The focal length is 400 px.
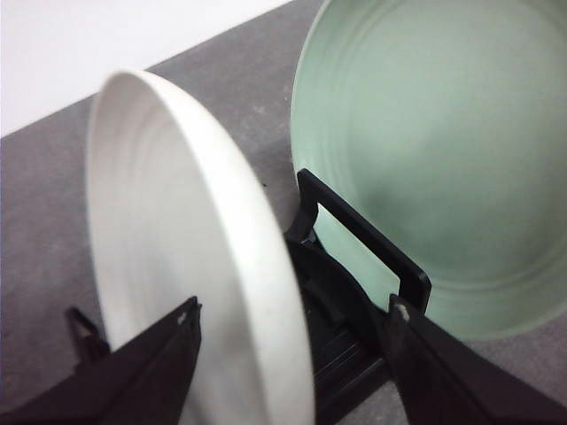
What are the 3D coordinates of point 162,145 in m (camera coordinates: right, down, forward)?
(-0.061, -0.031, 0.186)

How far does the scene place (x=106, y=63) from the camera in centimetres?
50.1

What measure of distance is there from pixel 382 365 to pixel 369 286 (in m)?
0.046

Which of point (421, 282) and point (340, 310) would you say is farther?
point (340, 310)

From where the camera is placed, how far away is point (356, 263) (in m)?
0.259

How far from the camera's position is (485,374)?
83 millimetres

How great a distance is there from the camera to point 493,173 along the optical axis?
0.670 ft

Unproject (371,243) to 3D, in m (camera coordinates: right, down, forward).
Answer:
(0.041, 0.017, 0.216)

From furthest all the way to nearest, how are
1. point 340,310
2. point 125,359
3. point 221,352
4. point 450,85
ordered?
point 340,310
point 450,85
point 221,352
point 125,359

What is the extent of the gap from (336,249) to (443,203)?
0.074 metres

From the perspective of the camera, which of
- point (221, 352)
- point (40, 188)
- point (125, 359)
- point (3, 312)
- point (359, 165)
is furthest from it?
point (40, 188)

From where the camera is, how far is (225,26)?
56.7 cm

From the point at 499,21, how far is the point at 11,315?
377 mm

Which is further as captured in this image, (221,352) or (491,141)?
(491,141)

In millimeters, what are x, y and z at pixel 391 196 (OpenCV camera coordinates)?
(63, -10, 265)

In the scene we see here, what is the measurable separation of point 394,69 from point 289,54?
294mm

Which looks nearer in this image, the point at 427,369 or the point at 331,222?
the point at 427,369

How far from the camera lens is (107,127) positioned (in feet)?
0.673

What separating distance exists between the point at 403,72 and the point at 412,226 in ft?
0.304

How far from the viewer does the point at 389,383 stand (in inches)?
9.38

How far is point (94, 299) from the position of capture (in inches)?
12.14

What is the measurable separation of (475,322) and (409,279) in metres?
0.039

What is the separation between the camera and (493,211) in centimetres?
20.6
